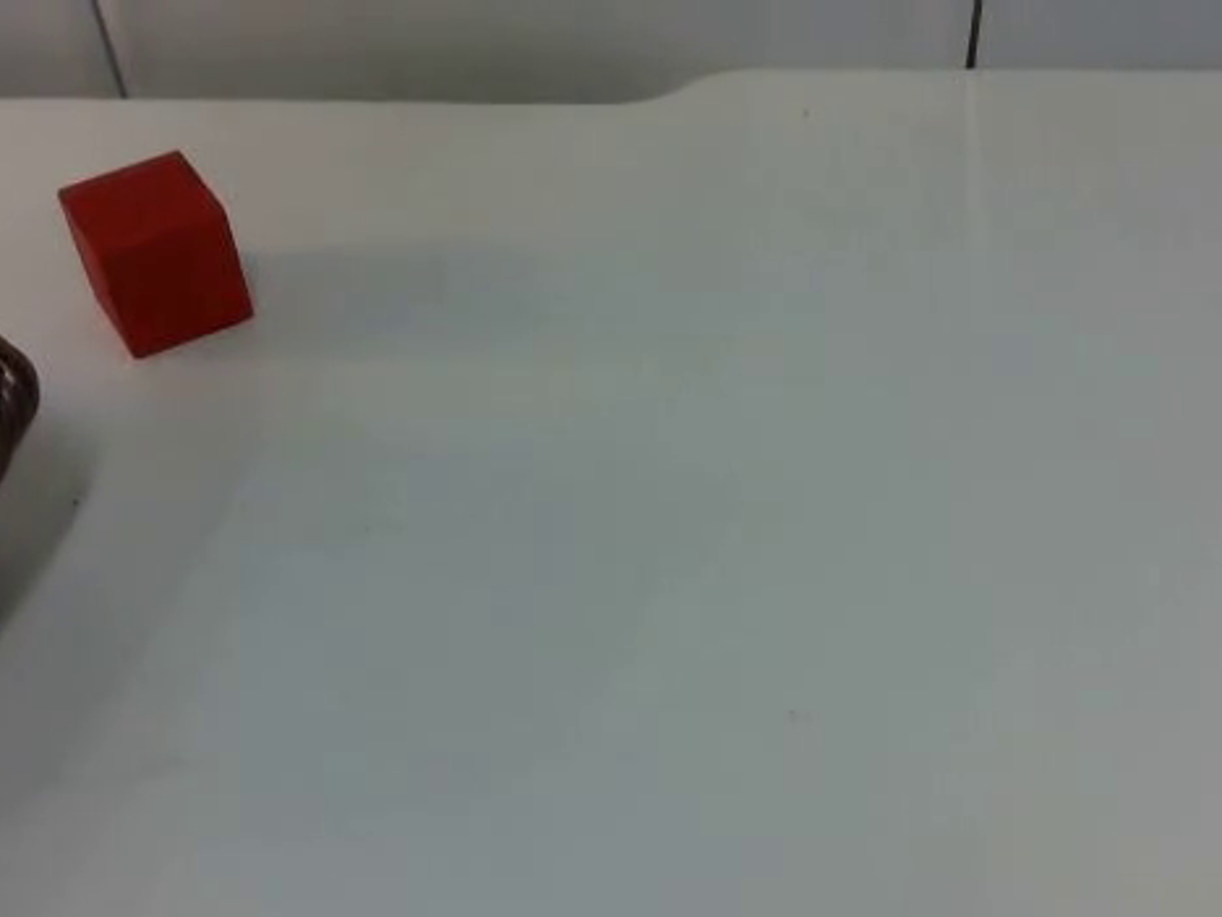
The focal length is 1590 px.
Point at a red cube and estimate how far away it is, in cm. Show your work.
Pixel: (150, 228)
Opposite edges: (90, 277), (228, 227)
Size in pixels = sqrt((228 - 90)^2 + (277 - 227)^2) = 147 px
True size ≈ 5.2 cm
Distance = focal length * true size / size in pixels = 1590 * 5.2 / 147 = 56.2 cm
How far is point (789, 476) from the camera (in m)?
0.557
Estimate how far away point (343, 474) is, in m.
0.565
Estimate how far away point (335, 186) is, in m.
0.680
